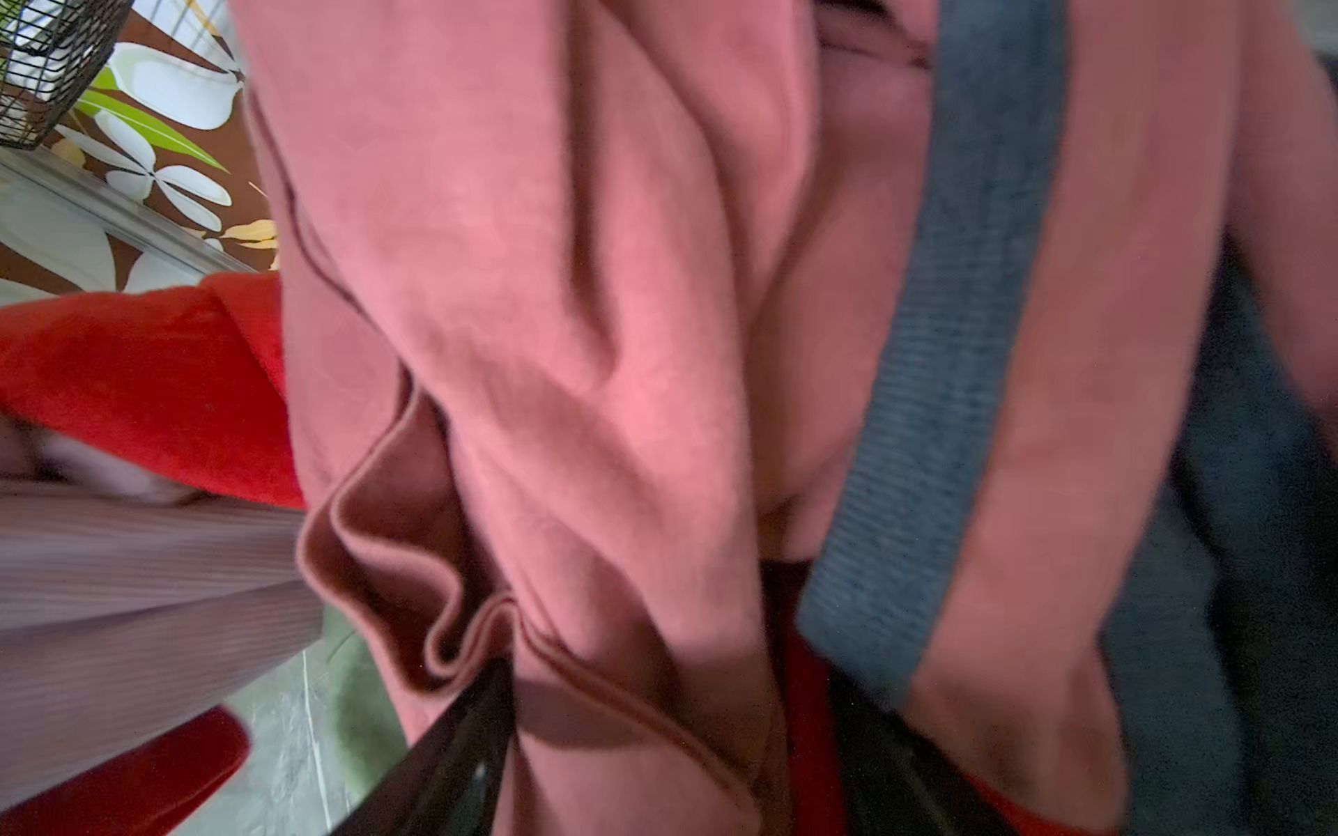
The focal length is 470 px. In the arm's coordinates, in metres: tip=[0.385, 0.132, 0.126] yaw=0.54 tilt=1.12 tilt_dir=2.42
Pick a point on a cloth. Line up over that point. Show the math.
Cloth: at (587, 326)
Going straight down, the gripper lands at: (662, 683)
Error right in the picture ≈ 0.022 m (as if seen from straight overhead; perspective puts the point's pixel left of the landing spot)
Error up in the picture ≈ 0.037 m
Picture right, in the arm's axes = (cos(yaw), sin(yaw)) = (cos(0.54), sin(0.54)) = (0.858, 0.514)
Picture up, in the arm's axes = (-sin(yaw), cos(yaw)) = (-0.514, 0.858)
Move = error right × picture right + error up × picture up = 0.022 × (0.858, 0.514) + 0.037 × (-0.514, 0.858) = (0.000, 0.043) m
New position = tip + move = (0.385, 0.132) + (0.000, 0.043) = (0.385, 0.175) m
Length of the move = √(0.000² + 0.043²) = 0.043 m
Lined up to begin with (within 0.02 m)? 0.043 ≥ 0.02, so no
